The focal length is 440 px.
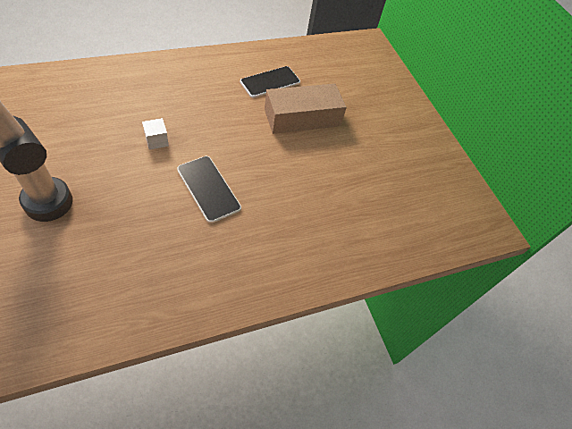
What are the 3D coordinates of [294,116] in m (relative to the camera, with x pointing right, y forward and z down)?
(0.019, 0.999, -0.221)

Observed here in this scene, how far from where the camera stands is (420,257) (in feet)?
2.931

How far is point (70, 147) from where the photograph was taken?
938 millimetres

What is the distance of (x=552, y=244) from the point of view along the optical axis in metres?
2.111

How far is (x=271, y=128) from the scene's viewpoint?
3.383ft

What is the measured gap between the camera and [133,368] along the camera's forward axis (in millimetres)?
1578

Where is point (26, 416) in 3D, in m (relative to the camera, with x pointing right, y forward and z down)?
(-0.856, 1.456, 0.668)

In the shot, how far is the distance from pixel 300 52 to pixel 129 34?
5.812ft

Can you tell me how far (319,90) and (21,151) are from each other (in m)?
0.633

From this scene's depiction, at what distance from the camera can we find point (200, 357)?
1628 millimetres

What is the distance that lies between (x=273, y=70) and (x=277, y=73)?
0.62 inches

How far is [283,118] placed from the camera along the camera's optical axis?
0.995 m

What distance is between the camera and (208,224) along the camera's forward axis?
875 mm

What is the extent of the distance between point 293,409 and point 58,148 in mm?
1164

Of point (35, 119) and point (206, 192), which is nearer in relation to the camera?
point (206, 192)

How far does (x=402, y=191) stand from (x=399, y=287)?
228 millimetres

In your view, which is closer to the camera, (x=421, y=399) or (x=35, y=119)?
(x=35, y=119)

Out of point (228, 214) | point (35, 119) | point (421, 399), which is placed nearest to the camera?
point (228, 214)

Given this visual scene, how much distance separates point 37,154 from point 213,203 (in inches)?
12.60

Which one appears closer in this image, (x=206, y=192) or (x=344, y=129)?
(x=206, y=192)

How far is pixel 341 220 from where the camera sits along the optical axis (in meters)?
0.920

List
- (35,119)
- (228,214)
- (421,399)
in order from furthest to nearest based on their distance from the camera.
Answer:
(421,399)
(35,119)
(228,214)

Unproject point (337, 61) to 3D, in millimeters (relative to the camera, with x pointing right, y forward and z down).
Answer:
(140, 1206, -419)
